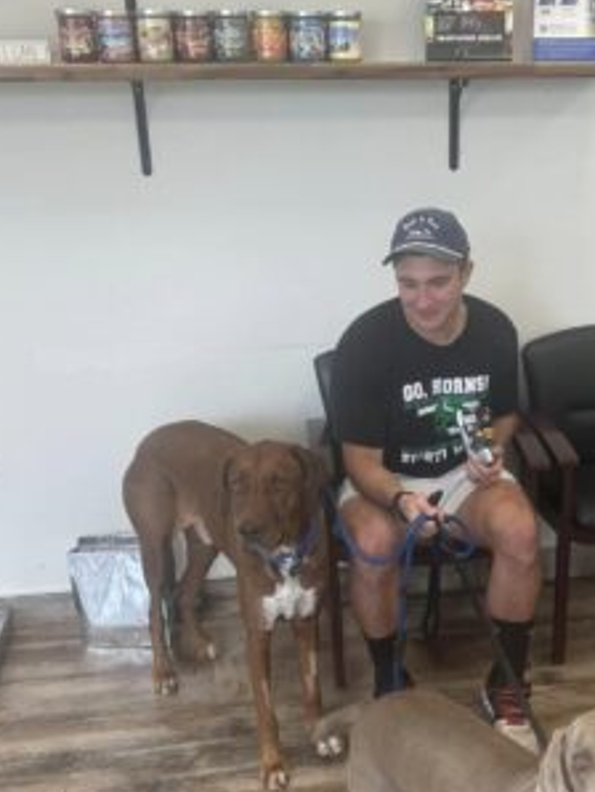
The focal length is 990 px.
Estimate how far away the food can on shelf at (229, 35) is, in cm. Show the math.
Edges: (231, 10), (231, 61)
Real span ≈ 13.3 cm
Span in pixels = 61 - 10 = 51 px
Distance from the camera = focal length * real span / span in pixels = 990 * 13.3 / 51 = 258.2 cm
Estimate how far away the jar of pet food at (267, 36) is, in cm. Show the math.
Edges: (269, 9), (269, 62)
Real span ≈ 13.7 cm
Span in pixels = 62 - 9 = 53 px
Distance from the camera = focal length * real span / span in pixels = 990 * 13.7 / 53 = 255.9 cm
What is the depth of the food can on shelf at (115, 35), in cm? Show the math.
Edges: (115, 10), (115, 62)
Real span ≈ 13.3 cm
Span in pixels = 62 - 10 = 52 px
Distance from the camera = focal length * real span / span in pixels = 990 * 13.3 / 52 = 253.2 cm
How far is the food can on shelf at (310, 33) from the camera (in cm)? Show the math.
Edges: (307, 11), (307, 62)
Real span ≈ 13.3 cm
Span in pixels = 62 - 11 = 51 px
Distance from the camera = focal length * real span / span in pixels = 990 * 13.3 / 51 = 258.2 cm
